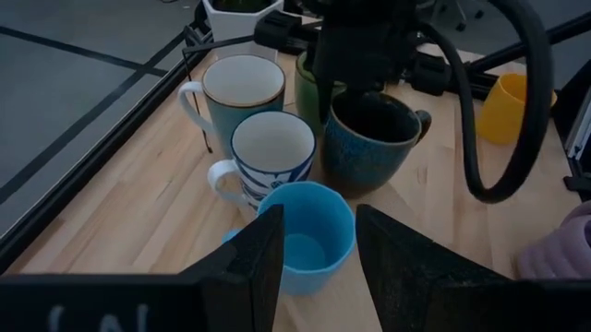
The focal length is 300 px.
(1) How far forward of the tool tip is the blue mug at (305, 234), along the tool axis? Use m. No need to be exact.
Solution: Approx. 0.20 m.
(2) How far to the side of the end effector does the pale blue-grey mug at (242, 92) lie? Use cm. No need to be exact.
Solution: 7 cm left or so.
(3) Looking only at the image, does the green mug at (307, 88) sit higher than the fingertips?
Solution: Yes.
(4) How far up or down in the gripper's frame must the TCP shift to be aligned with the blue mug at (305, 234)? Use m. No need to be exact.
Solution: Go 0.13 m down.
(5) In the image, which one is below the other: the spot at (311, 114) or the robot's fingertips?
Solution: In the image, the robot's fingertips are below the spot at (311, 114).
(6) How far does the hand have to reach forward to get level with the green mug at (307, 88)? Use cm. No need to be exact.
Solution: 29 cm from the fingertips.
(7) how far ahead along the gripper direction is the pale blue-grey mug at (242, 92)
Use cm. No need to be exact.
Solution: 23 cm more.
